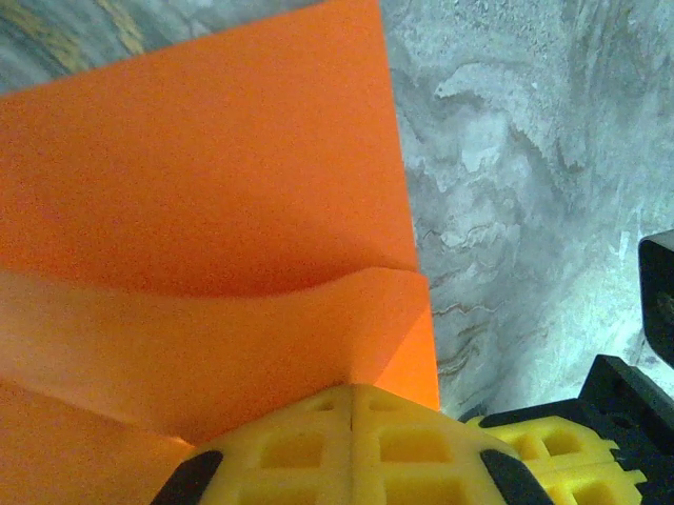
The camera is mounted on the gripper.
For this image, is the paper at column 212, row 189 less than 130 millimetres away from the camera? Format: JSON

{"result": true}

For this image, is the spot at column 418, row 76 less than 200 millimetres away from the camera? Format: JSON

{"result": true}

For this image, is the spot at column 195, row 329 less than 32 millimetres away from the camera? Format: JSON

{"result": false}

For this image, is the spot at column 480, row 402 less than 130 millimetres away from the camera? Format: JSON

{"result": false}

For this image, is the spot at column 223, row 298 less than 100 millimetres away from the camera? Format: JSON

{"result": true}

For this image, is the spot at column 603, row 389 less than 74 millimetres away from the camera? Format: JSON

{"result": false}

